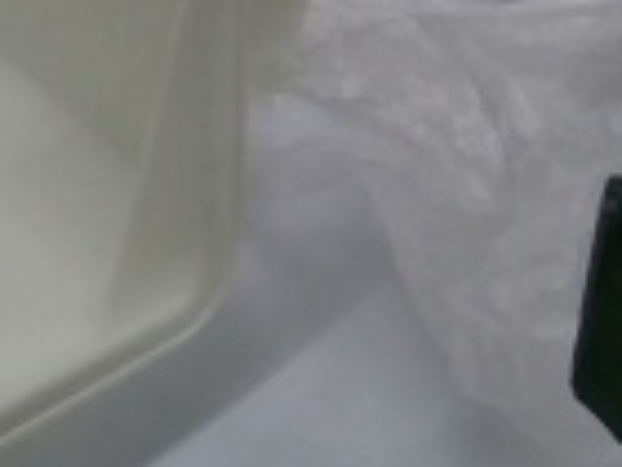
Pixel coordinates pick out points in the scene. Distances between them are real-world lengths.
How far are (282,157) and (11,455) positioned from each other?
110 mm

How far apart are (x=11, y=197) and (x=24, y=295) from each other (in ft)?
0.10

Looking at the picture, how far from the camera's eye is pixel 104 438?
0.18 metres

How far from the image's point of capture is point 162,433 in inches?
7.10

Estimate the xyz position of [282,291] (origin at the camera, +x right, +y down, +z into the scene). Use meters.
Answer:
(-0.007, 0.012, 0.214)

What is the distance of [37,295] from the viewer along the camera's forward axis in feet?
0.63

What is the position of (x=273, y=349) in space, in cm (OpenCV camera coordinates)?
(-0.8, 2.3, 20.2)

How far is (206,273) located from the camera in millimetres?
169

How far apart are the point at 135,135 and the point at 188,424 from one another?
0.225 ft

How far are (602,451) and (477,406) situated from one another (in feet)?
0.07

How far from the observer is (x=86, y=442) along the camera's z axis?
17.5 cm

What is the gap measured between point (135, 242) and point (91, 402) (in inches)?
1.24

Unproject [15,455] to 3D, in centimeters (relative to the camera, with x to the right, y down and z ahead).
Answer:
(-5.3, 4.0, 16.9)

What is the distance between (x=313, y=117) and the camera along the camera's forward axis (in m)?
0.27

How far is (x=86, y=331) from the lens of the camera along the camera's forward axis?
0.19 meters

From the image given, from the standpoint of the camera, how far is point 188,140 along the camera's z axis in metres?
0.16

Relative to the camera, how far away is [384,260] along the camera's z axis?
0.23m

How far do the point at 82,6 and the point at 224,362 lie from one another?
8.6cm
